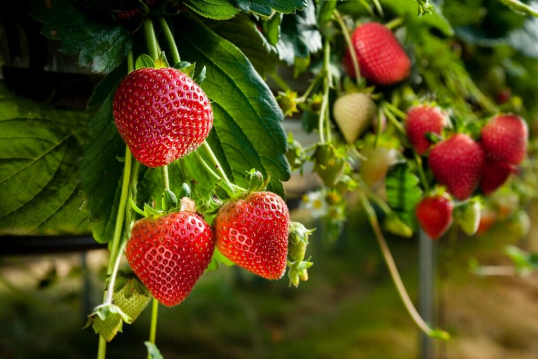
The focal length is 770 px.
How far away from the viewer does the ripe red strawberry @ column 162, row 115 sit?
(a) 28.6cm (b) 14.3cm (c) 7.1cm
(a)
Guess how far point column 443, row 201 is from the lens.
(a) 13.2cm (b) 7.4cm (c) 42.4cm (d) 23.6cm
(c)
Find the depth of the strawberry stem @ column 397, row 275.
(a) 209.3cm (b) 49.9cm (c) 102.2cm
(b)
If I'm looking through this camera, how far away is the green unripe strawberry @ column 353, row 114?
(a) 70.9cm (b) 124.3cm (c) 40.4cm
(c)
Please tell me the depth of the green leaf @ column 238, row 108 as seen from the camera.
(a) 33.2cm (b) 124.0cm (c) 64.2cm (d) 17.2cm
(a)
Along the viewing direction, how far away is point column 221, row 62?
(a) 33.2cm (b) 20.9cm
(a)
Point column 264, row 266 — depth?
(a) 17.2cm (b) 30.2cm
(b)
